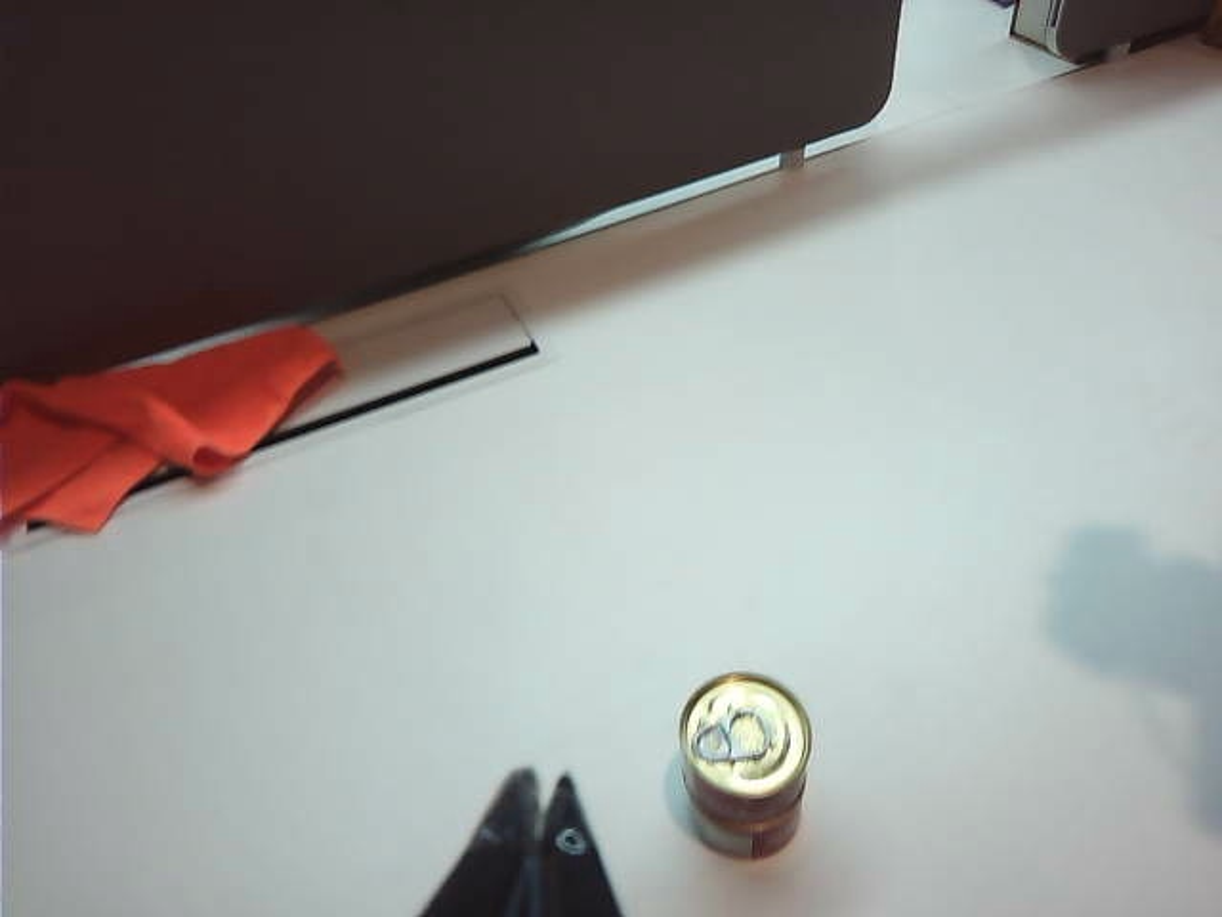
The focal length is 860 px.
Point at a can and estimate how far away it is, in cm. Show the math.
Pixel: (745, 726)
Edges: (746, 673), (746, 856)
Apparent span = 856 − 673 = 183 px
Actual span ≈ 8.3 cm
Depth = focal length × actual span ÷ apparent span = 860 × 8.3 ÷ 183 = 39.0 cm
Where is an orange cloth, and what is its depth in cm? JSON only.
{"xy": [83, 438], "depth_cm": 63.8}
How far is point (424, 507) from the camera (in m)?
0.572
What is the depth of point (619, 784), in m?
0.425
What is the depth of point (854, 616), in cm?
48.0
